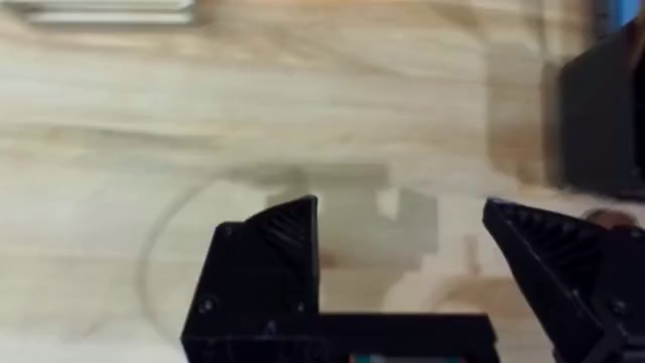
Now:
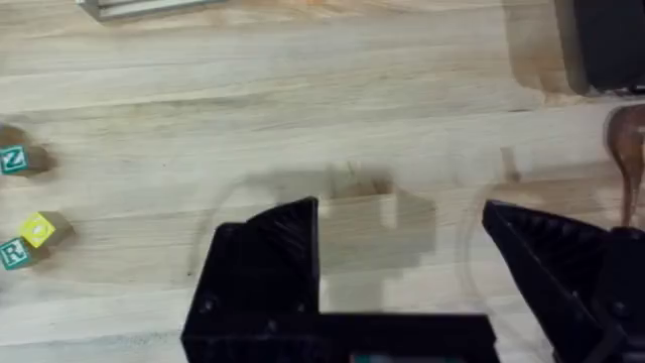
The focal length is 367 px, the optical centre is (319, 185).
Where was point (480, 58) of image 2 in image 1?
[453, 134]
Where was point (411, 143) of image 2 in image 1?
[365, 218]
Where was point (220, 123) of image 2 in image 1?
[149, 164]
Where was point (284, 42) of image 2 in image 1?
[240, 83]
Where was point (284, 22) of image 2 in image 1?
[243, 60]
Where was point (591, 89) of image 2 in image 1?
[567, 185]
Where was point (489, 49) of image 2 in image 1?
[465, 126]
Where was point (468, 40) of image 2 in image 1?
[443, 112]
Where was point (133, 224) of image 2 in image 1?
[24, 268]
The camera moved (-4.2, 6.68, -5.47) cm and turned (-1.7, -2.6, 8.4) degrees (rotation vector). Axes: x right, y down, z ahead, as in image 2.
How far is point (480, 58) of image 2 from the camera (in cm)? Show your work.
In image 1: (453, 134)
Lens distortion: small
Without the rotation = (453, 134) rotated by (1.7, 2.6, -8.4) degrees = (463, 101)
Parallax in y = 101 - 58 = 43 px
Pixels from centre = 101 - 185 = -84 px
Depth = (focal length * move down - pixels from centre * move ahead) / parallax = (367 * 6.68 - (-84) * (-5.47)) / 43 = (2451.56 - 459.48) / 43 = 1992.08 / 43 = 46.3 cm
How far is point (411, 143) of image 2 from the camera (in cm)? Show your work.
In image 1: (365, 218)
Lens distortion: small
Without the rotation = (365, 218) rotated by (1.7, 2.6, -8.4) degrees = (385, 199)
Parallax in y = 199 - 143 = 56 px
Pixels from centre = 199 - 185 = 14 px
Depth = (focal length * move down - pixels from centre * move ahead) / parallax = (367 * 6.68 - 14 * (-5.47)) / 56 = (2451.56 - (-76.58)) / 56 = 2528.14 / 56 = 45.1 cm
